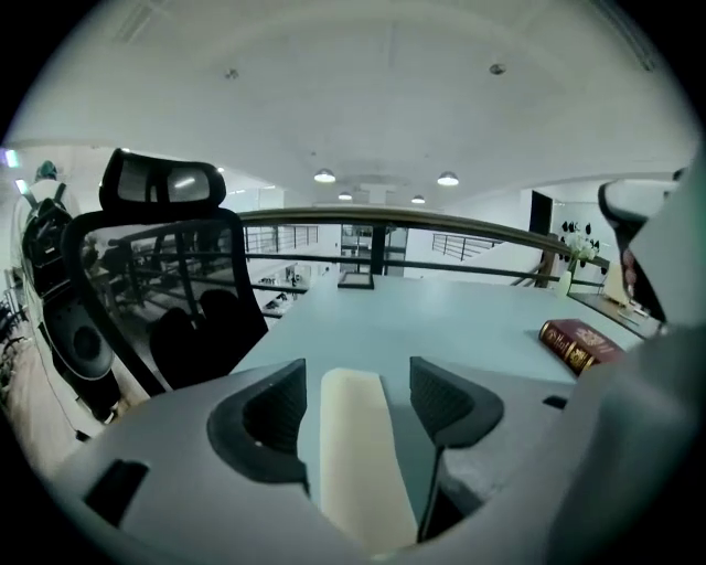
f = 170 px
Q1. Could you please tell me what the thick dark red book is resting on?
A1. The pale table

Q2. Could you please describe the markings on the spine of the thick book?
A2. The spine is dark red with gold-coloured lettering and decoration.

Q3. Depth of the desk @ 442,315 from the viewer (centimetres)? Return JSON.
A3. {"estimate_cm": 35.9}

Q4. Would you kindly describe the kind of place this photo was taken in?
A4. It looks like an indoor office-like space with white walls, ceiling lights and a railing overlooking an open area.

